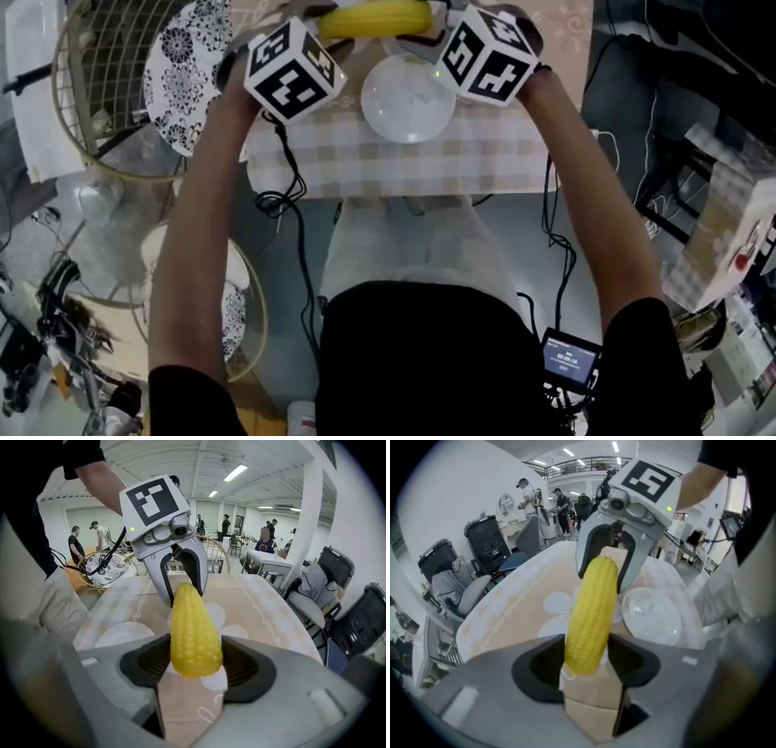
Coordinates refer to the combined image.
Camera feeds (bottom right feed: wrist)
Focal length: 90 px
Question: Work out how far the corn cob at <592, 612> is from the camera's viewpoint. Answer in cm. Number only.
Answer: 10.3

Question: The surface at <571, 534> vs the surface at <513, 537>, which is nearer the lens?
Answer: surface at <513, 537>

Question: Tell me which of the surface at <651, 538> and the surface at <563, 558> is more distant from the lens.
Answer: surface at <563, 558>

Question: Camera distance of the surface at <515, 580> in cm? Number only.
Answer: 25.1

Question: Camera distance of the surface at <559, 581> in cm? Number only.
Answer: 25.2

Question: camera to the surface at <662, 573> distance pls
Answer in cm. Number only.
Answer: 29.3

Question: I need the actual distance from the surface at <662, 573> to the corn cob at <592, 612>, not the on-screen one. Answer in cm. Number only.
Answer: 37.7

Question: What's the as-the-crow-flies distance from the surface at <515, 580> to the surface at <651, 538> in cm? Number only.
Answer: 35.9

